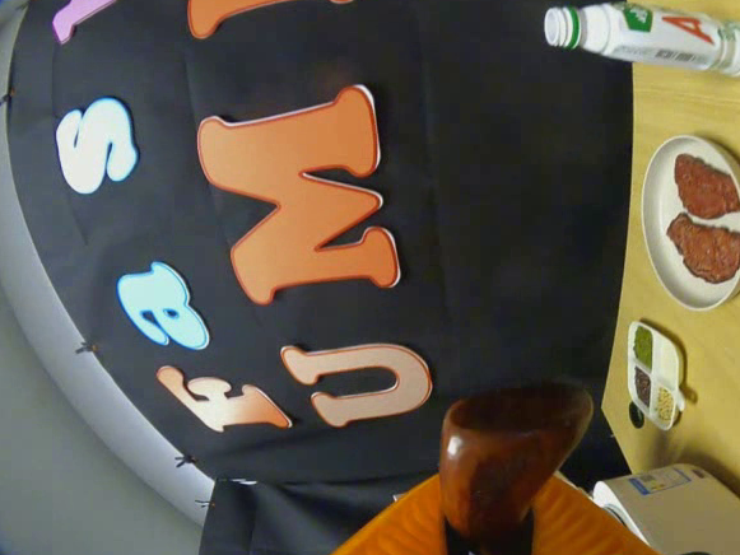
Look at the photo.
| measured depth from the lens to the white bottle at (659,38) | 18.9 cm. |
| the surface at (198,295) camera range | 75.0 cm. |
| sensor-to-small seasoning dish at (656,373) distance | 47.9 cm. |
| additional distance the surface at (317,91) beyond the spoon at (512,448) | 46.1 cm. |
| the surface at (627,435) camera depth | 65.5 cm. |
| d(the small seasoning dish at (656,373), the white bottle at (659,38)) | 52.2 cm. |
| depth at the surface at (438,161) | 57.9 cm. |
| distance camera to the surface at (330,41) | 49.0 cm. |
